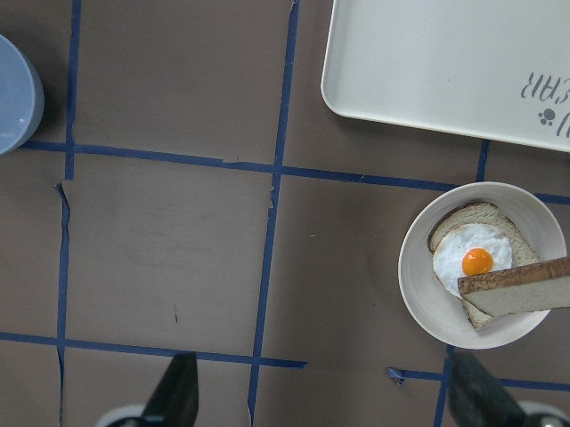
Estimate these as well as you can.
The surface at (150, 128): less than 320 mm from camera? True or false? False.
Measure how far the surface at (435, 380) and the surface at (4, 266) are from each other. Tell me briefly. Somewhere around 550 mm.
How far back from the lens is the surface at (545, 83)? Tell me briefly. Roughly 478 mm.
What is the direct line distance between the surface at (545, 83) and the surface at (394, 277)? Tell me briefly. About 288 mm.
What's the camera depth reading for the surface at (394, 277)? Answer in a sentence. It's 505 mm away.
Could you estimate how far the surface at (391, 407) is from the camera? Tell me briefly. Around 527 mm.
